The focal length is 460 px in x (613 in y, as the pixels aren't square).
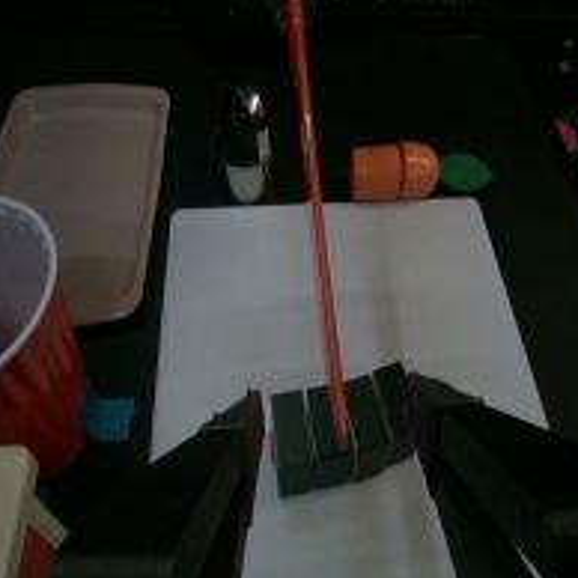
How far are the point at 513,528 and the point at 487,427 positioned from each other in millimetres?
23

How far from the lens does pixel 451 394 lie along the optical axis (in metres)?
0.122

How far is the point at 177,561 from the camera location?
0.073 m

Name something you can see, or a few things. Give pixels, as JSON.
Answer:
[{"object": "pink tray", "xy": [75, 171]}, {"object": "counter", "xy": [555, 272]}, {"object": "white board", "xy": [242, 302]}]

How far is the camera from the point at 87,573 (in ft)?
0.235

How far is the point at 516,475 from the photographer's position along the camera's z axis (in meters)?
0.082

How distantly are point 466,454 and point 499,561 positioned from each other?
23mm

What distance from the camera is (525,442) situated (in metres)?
0.092

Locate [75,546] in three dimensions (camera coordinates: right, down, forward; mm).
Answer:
(-35, 32, 76)

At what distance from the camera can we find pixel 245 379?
0.344 m

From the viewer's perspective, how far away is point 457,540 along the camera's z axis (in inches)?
4.30

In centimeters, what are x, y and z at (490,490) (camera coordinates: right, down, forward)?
(4.1, 3.1, 8.9)

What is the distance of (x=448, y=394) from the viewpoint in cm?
12.1
